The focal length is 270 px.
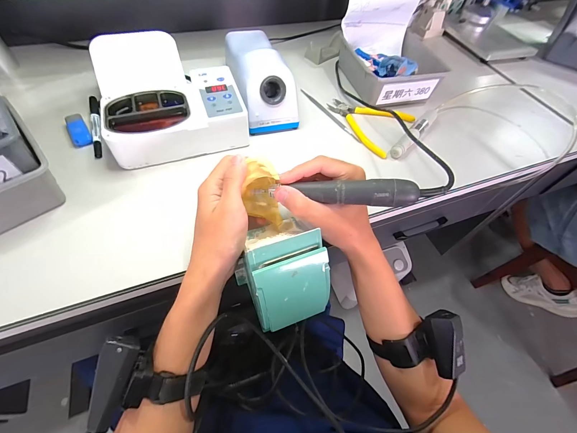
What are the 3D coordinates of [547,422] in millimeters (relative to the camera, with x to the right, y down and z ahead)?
(994, 792, 1047)

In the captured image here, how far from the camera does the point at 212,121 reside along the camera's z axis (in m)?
0.37

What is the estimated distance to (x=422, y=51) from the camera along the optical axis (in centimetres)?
53.8

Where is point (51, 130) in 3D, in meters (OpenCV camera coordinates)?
(-0.375, -0.135, 0.431)

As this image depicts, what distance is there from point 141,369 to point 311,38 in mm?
716

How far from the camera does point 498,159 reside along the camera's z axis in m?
0.46

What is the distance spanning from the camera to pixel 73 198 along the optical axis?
34.8cm

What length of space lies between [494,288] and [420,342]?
1.24 meters

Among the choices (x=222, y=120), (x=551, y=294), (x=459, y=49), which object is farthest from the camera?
(x=551, y=294)

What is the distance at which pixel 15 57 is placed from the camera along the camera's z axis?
49.5 cm

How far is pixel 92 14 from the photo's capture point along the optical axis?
0.55 meters

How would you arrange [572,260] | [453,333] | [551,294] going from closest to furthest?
1. [453,333]
2. [572,260]
3. [551,294]

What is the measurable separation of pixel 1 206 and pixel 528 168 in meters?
0.74

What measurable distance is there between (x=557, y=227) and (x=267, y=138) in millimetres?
1018

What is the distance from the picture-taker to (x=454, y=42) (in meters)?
0.70

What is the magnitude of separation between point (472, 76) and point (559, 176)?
0.32 meters

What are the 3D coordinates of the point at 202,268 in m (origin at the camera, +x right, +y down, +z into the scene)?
(-0.082, 0.050, 0.262)

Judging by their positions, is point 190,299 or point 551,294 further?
point 551,294

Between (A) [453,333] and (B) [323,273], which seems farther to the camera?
(A) [453,333]

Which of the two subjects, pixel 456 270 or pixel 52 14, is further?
pixel 456 270

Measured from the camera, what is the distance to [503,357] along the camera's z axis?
1.12 meters

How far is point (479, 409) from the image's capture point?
3.794 feet

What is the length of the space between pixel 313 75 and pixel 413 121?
0.22m
